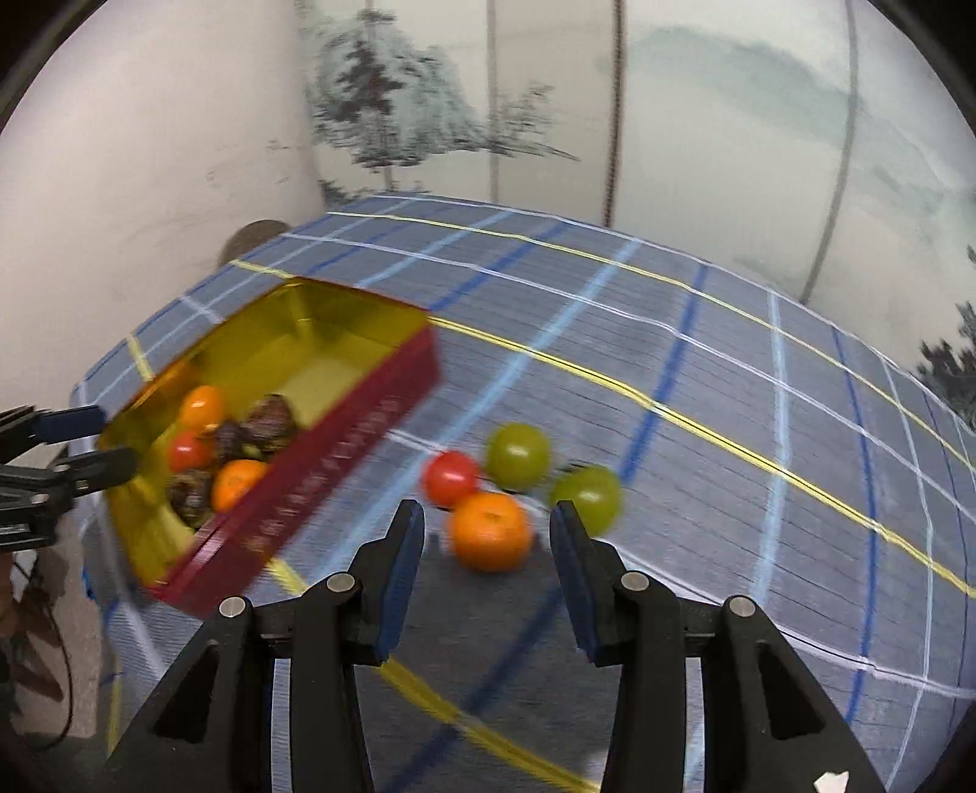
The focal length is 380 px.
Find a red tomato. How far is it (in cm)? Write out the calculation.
Position in the image: (449, 480)
Endpoints: (425, 494), (474, 462)
Size in pixels = sqrt((474 - 425)^2 + (494 - 462)^2) = 59 px
Real size ≈ 2.9 cm
Depth = focal length * real size / size in pixels = 380 * 2.9 / 59 = 18.7 cm
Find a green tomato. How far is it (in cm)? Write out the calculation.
Position in the image: (516, 463)
Endpoints: (487, 452), (550, 462)
Size in pixels = sqrt((550 - 487)^2 + (462 - 452)^2) = 64 px
Real size ≈ 3.1 cm
Depth = focal length * real size / size in pixels = 380 * 3.1 / 64 = 18.4 cm
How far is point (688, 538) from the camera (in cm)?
17.2
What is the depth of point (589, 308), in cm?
32.6
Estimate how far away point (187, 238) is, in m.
1.09
